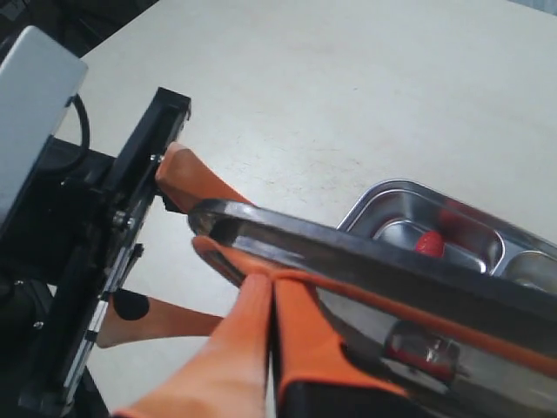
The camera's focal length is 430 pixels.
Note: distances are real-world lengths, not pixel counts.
The straight-line distance between point (417, 213) and point (279, 123) is 23.8 centimetres.
The range from the camera to point (417, 213) is 43.1 centimetres.
From where the picture was taken, point (90, 37) is about 142.0 centimetres away.
Point (406, 192) is at a depth of 41.5 centimetres.
